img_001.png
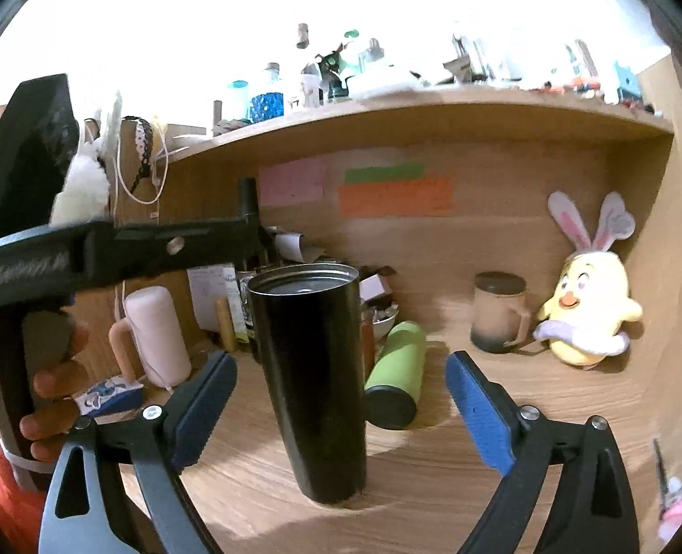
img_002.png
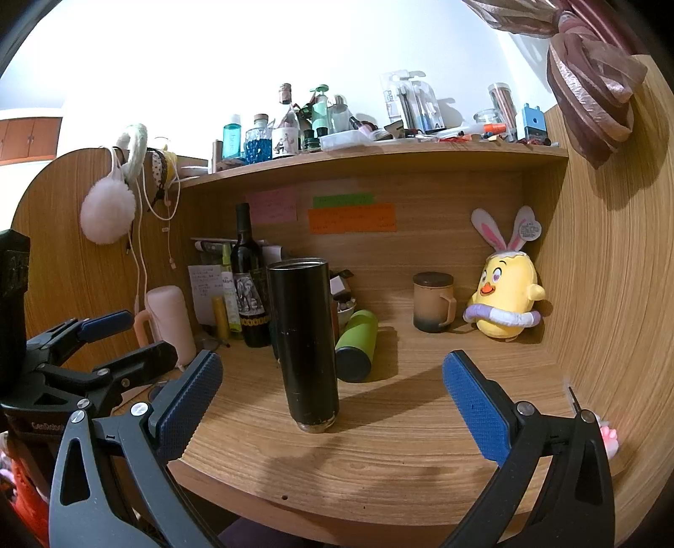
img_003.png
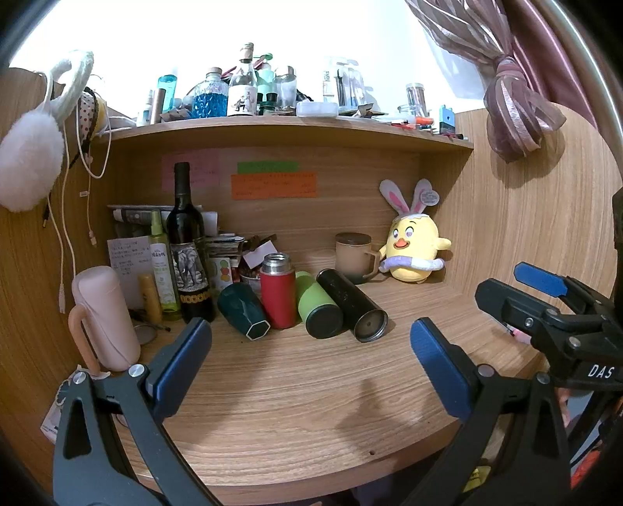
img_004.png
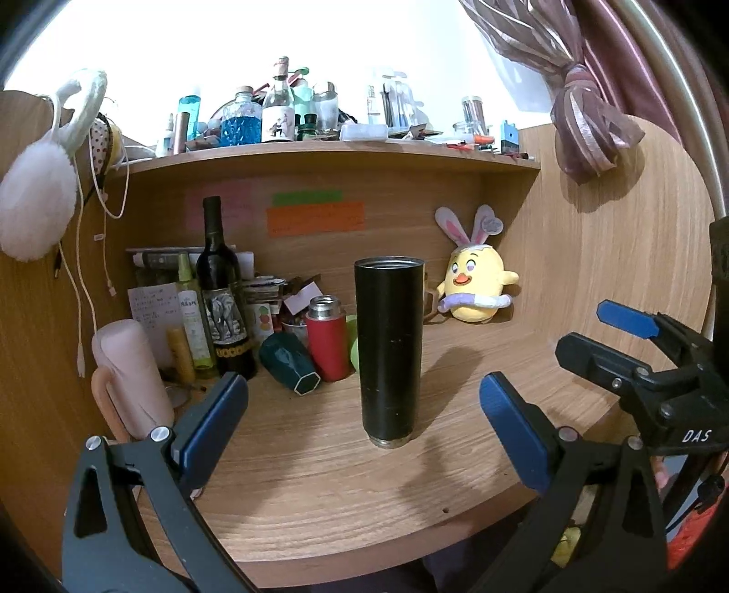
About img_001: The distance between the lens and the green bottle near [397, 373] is 29 centimeters.
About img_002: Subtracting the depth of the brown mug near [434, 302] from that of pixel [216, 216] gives 15 centimeters.
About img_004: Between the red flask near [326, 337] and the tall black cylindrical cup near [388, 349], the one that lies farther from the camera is the red flask.
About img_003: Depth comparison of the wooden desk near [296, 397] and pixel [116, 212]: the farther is pixel [116, 212].
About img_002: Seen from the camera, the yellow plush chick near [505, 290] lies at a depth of 40 centimeters.
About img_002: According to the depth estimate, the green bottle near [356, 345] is 38 centimeters from the camera.
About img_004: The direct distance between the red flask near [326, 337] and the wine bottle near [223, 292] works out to 17 centimeters.
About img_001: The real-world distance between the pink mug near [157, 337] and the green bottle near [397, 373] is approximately 33 centimeters.
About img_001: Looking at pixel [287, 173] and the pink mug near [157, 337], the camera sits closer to the pink mug near [157, 337].
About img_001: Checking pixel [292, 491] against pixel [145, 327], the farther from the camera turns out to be pixel [145, 327].
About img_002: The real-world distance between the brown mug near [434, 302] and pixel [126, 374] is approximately 51 centimeters.
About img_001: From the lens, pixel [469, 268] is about 46 centimeters away.
